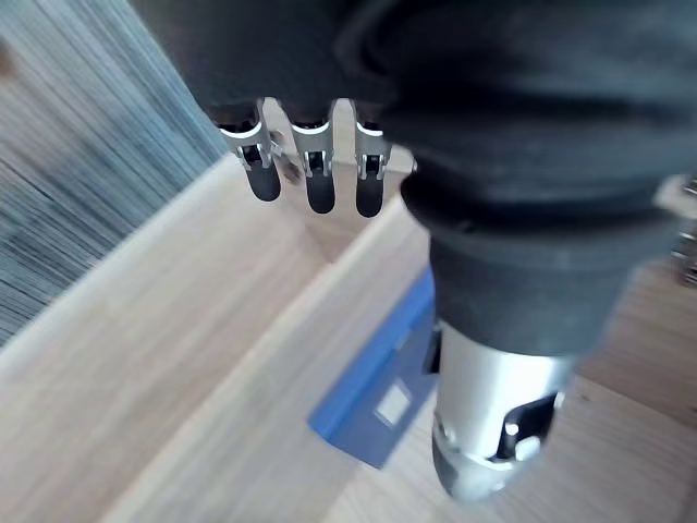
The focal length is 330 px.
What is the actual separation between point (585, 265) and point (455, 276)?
3.1 centimetres

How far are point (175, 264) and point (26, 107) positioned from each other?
29.1 cm

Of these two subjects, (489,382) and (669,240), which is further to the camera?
(489,382)

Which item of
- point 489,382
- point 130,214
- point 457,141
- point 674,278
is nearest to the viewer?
point 457,141

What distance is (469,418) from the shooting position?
12.4 cm

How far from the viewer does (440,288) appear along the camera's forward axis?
0.10 meters

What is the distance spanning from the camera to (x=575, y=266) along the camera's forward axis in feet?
0.25

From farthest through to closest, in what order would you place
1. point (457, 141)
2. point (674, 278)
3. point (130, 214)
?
point (130, 214) → point (674, 278) → point (457, 141)

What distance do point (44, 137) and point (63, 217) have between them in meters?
0.12

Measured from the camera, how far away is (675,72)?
5.4 centimetres

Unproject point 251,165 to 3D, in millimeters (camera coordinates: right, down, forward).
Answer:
(-45, -45, 139)

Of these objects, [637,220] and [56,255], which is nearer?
[637,220]

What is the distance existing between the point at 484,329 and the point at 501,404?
0.03 m

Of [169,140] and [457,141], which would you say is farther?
[169,140]

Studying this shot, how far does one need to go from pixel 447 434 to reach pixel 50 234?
65.2 centimetres

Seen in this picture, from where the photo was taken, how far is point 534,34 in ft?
0.17

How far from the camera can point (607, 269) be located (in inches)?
3.04

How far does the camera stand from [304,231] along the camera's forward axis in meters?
0.75

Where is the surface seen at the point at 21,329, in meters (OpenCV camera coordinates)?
(-0.540, 0.094, 0.522)

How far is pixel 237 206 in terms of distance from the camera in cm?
63.6

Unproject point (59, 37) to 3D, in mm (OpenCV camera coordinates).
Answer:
(-418, -326, 451)

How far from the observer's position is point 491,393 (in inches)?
4.40

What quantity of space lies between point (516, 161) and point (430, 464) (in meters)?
0.56
